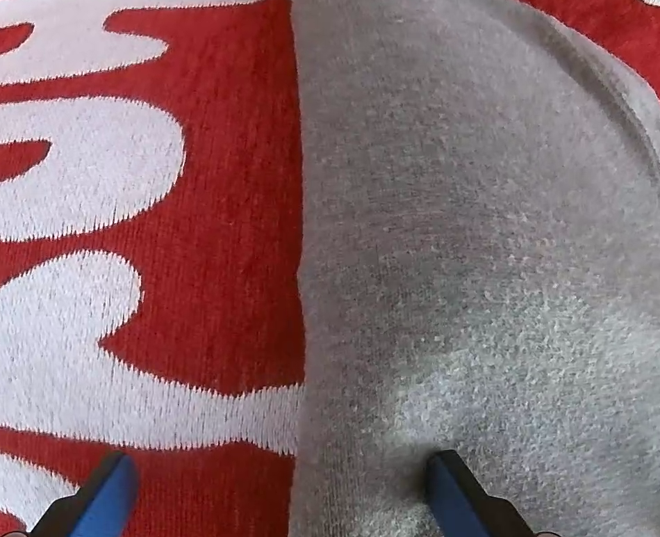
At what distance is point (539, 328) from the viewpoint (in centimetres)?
14.4

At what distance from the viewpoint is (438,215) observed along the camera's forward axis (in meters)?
0.152

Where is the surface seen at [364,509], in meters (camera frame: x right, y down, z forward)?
(0.012, 0.069, 0.111)

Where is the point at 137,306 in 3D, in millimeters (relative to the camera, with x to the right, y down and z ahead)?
(-73, 13, 153)

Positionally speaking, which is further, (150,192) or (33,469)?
(150,192)

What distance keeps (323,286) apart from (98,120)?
13.5 centimetres

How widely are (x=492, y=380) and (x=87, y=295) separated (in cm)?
15.3

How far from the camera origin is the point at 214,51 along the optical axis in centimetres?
20.0

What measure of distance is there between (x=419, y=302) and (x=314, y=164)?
0.066m

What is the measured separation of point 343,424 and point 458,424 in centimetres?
4.0

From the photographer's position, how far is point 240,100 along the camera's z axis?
193 millimetres

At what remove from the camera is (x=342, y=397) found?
4.88 inches

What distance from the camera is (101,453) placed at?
13.2cm

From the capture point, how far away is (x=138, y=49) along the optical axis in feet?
0.634

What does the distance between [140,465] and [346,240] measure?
0.108 metres

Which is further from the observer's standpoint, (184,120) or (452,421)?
(184,120)

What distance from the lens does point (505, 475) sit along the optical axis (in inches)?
5.09

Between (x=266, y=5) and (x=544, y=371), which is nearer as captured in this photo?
(x=544, y=371)

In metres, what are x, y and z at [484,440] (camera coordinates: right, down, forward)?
(0.054, 0.056, 0.131)

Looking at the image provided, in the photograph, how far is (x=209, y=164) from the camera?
0.589ft

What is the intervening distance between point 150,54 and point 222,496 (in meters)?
0.212
